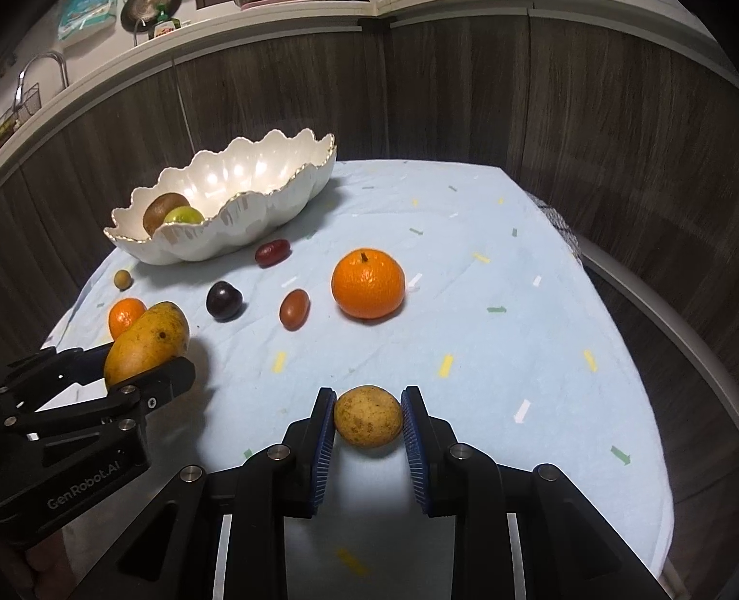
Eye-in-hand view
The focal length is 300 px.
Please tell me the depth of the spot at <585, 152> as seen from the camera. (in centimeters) 27.1
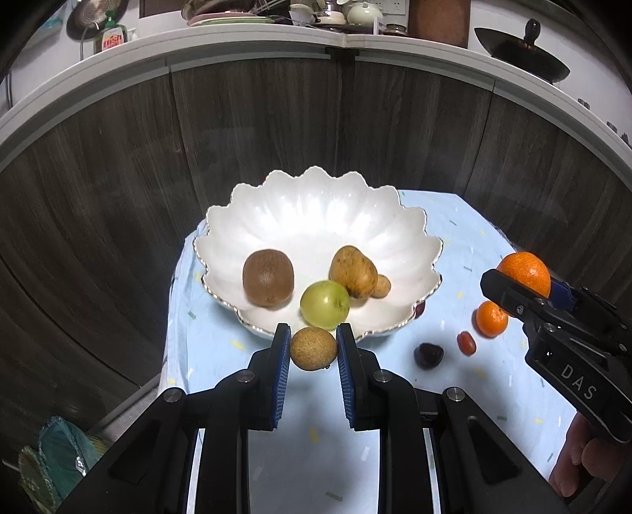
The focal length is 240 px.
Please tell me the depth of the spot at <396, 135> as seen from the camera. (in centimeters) 50.9
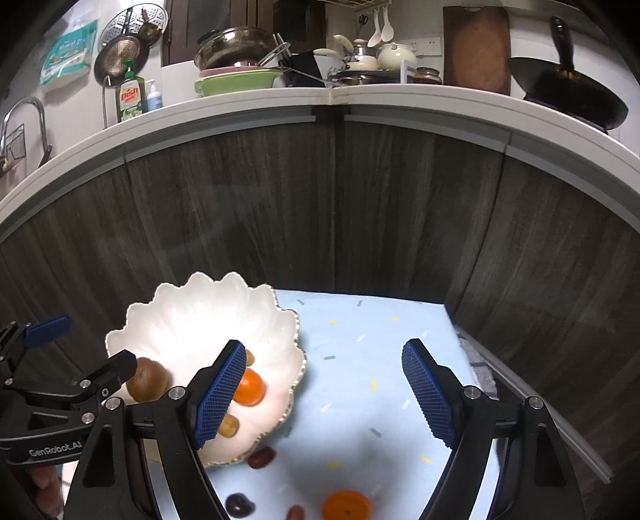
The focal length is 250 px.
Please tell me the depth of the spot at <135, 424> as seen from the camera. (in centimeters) 5.4
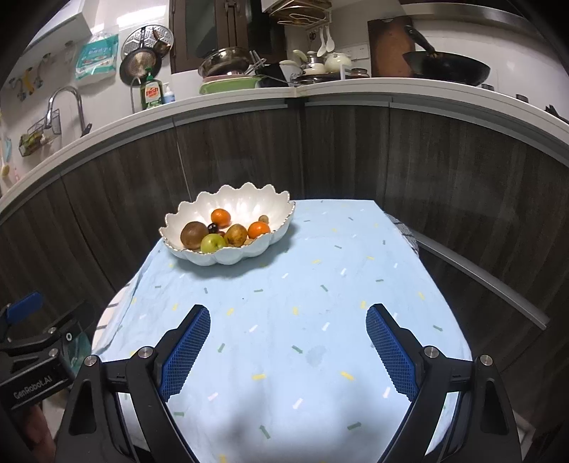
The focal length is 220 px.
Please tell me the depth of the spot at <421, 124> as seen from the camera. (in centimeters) 36.8
